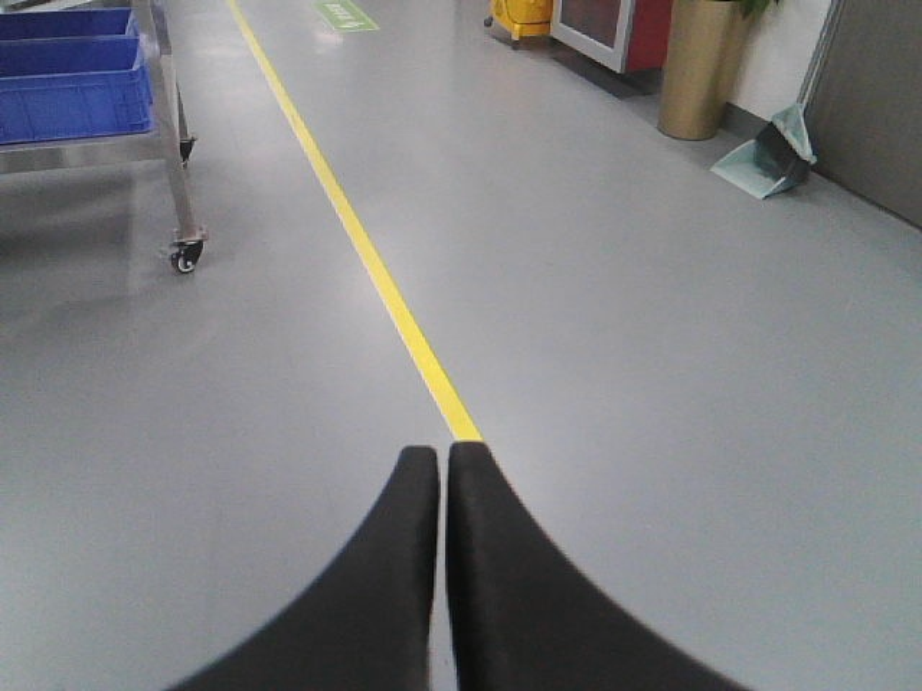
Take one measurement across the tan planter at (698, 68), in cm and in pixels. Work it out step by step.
Real size ≈ 26.0 cm
Endpoints: (666, 64), (736, 74)
Size in pixels = √((736 - 666)² + (74 - 64)²) = 71 px
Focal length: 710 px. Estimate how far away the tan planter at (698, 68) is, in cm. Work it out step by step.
Distance from the camera = focal length · real size / size in pixels = 710 · 26.0 / 71 = 260.0 cm
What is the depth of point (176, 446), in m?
1.432
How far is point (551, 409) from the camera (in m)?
1.545
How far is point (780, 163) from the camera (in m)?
2.482
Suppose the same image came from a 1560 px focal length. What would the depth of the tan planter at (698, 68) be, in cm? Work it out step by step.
Distance from the camera = focal length · real size / size in pixels = 1560 · 26.0 / 71 = 571.3 cm
